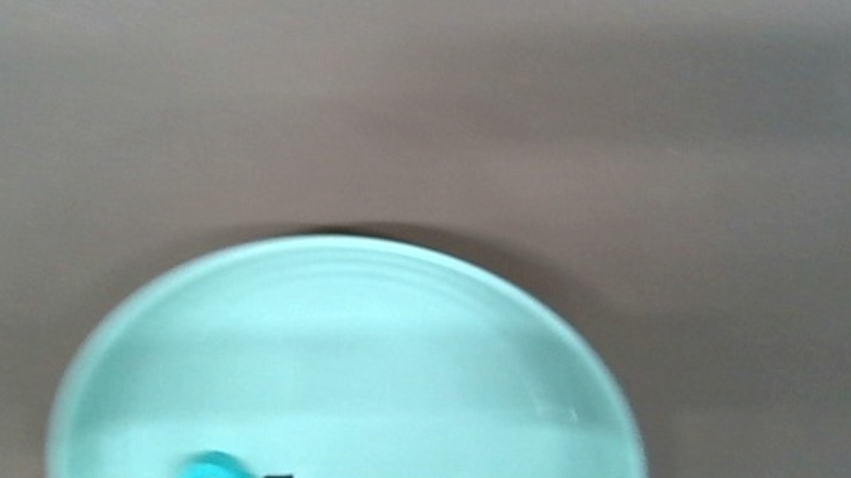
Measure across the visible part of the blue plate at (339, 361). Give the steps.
Physical span ~ 18.5 cm
Opposite edges: (54, 415), (629, 415)
Span in the image = 629 - 54 = 575 px
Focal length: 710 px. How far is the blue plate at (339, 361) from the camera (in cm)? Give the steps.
Distance = focal length * physical span / span in the image = 710 * 18.5 / 575 = 22.8 cm
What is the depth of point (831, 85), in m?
0.208
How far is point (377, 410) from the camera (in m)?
0.249
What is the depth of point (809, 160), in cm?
21.6
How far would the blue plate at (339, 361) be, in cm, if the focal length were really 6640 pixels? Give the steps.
Distance = focal length * physical span / span in the image = 6640 * 18.5 / 575 = 213.6 cm
